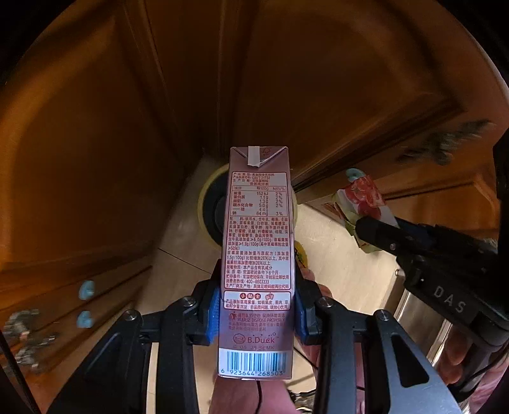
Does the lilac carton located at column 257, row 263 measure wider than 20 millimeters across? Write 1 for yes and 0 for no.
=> 1
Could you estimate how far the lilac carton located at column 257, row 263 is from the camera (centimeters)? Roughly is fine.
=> about 9 centimeters
